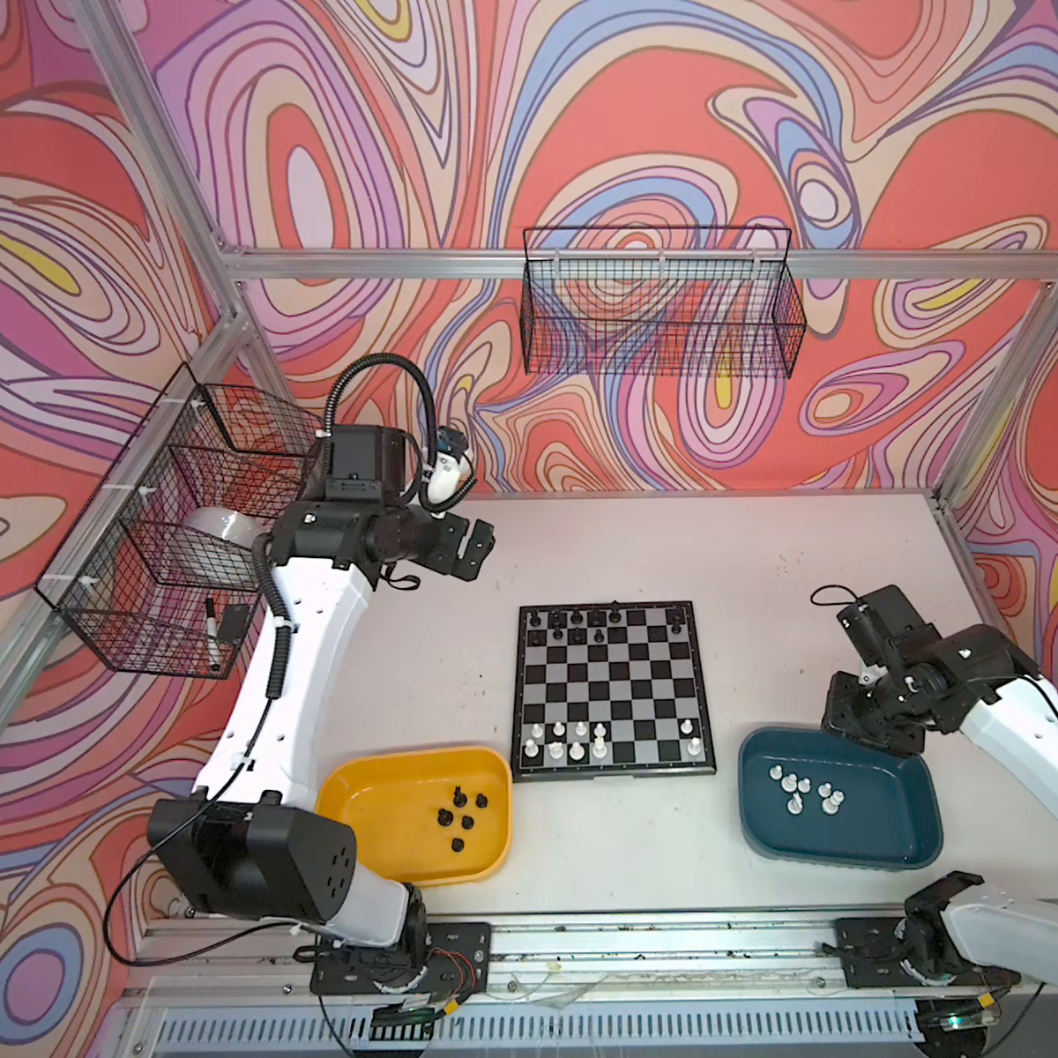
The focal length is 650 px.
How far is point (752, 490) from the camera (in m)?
1.273
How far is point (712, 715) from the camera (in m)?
0.941
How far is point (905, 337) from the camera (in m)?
1.050
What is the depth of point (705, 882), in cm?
81.9
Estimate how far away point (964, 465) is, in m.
1.214
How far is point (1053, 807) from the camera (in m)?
0.478
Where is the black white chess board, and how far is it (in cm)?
(603, 689), 95.6 cm
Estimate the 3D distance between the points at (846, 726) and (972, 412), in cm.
75.0
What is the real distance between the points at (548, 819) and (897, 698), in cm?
48.8
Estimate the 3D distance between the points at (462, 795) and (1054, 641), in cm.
90.3
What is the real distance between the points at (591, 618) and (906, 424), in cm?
67.8
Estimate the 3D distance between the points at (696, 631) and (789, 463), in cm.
41.8
